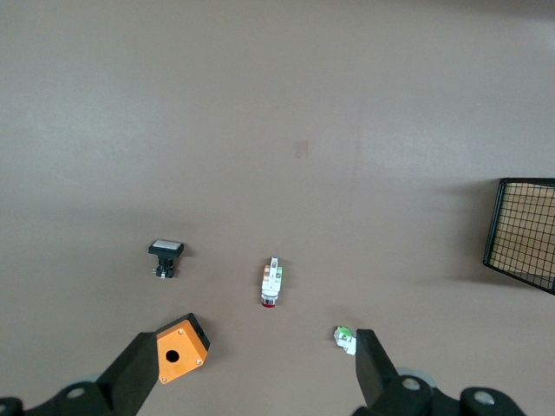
Q: From where this photo was taken, how far away is pixel (375, 293)? Round it. Write numbers in words.
A: Sixty centimetres
Q: How much distance separates the camera from pixel (422, 73)? Round it. Write numbers in words.
A: Fifty-six centimetres
Q: For this image, determine the depth of pixel (77, 266). Round it. Write numbers in words.
A: Fifty-nine centimetres
Q: How far is pixel (268, 83) from pixel (375, 293)? Round it. Write numbers in words.
A: Forty-one centimetres
Q: How far off is pixel (393, 133) from whoever took this picture? Round it. Write numbers in words.
A: Fifty-seven centimetres
